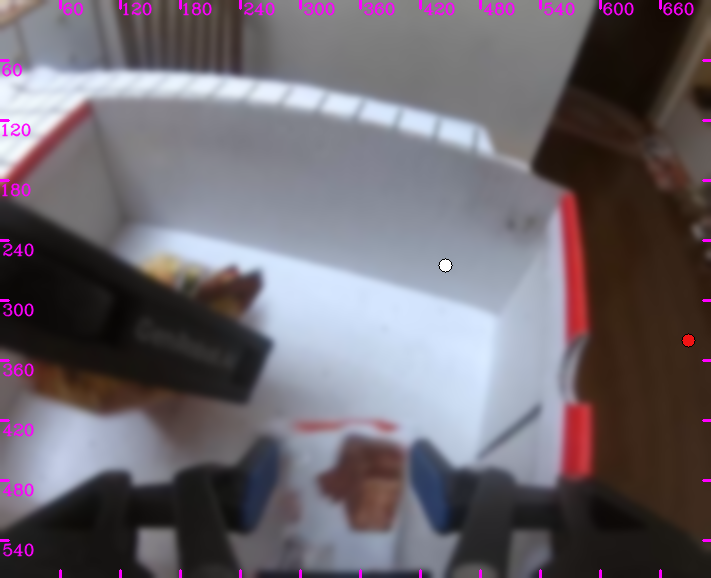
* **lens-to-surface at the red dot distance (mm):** 1273
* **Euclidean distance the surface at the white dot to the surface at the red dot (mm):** 1546
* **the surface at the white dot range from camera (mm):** 256
